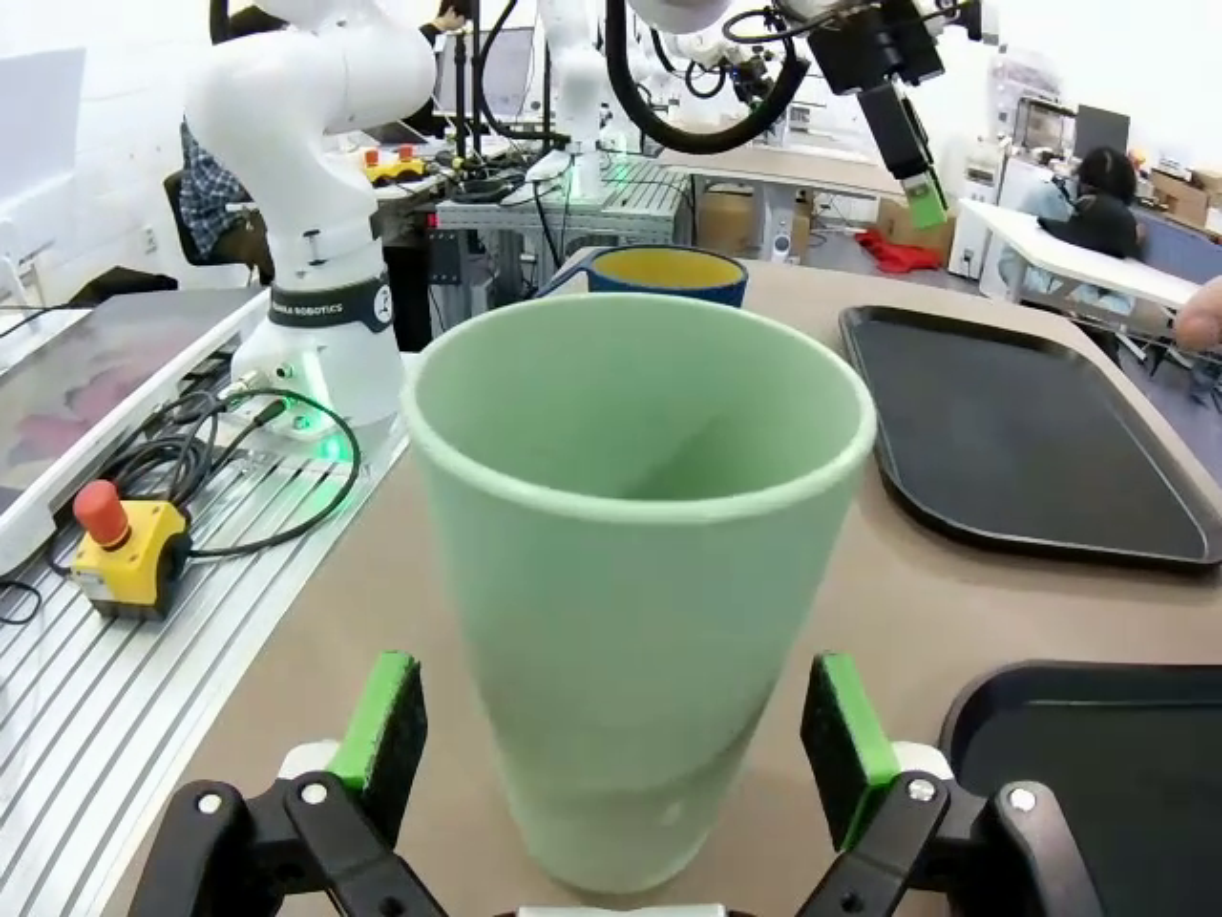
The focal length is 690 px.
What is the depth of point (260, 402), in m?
0.619
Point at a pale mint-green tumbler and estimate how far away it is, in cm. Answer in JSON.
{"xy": [640, 575], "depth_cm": 9.8}
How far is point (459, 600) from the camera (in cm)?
12.7
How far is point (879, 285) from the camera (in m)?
0.705
